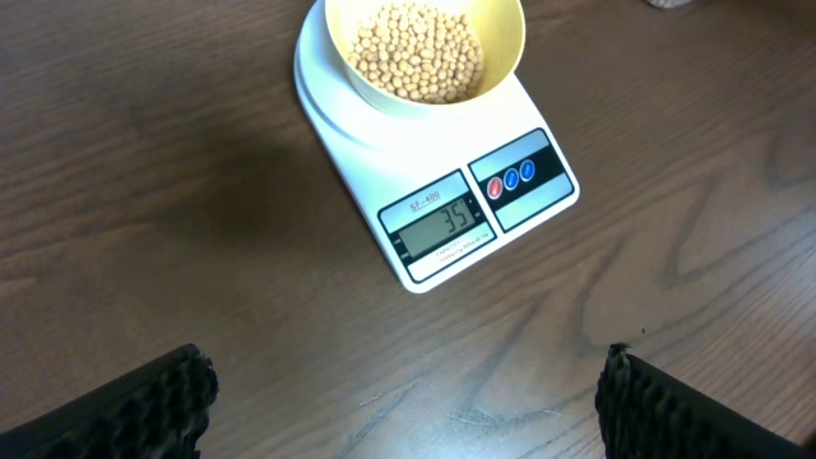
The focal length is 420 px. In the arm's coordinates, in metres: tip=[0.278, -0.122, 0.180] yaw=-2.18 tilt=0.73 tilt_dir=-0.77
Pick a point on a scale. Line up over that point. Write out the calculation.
Scale: pixel (457, 180)
Where the gripper would land: (368, 352)
Gap right in the picture ≈ 0.055 m
Gap up in the picture ≈ 0.115 m
Picture right, in the arm's axes = (cos(yaw), sin(yaw)) = (cos(-2.18), sin(-2.18)) = (-0.572, -0.820)
Picture up, in the arm's axes = (-sin(yaw), cos(yaw)) = (0.820, -0.572)
Move = gap right * picture right + gap up * picture up = 0.055 * (-0.572, -0.820) + 0.115 * (0.820, -0.572) = (0.063, -0.111) m
Target = tip + move = (0.278, -0.122) + (0.063, -0.111) = (0.341, -0.233) m
Length of the move = sqrt(0.063^2 + (-0.111)^2) = 0.128 m
Lined up already (within 0.02 m)? 0.128 >= 0.02, so no
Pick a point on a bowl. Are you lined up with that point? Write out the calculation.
Bowl: pixel (502, 46)
Where the gripper would land: (368, 352)
Gap right in the picture ≈ 0.076 m
Gap up in the picture ≈ 0.191 m
Picture right, in the arm's axes = (cos(yaw), sin(yaw)) = (cos(-2.18), sin(-2.18)) = (-0.572, -0.820)
Picture up, in the arm's axes = (-sin(yaw), cos(yaw)) = (0.820, -0.572)
Move = gap right * picture right + gap up * picture up = 0.076 * (-0.572, -0.820) + 0.191 * (0.820, -0.572) = (0.113, -0.172) m
Target = tip + move = (0.278, -0.122) + (0.113, -0.172) = (0.391, -0.294) m
Length of the move = sqrt(0.113^2 + (-0.172)^2) = 0.206 m
Lined up (within 0.02 m)? 0.206 >= 0.02, so no
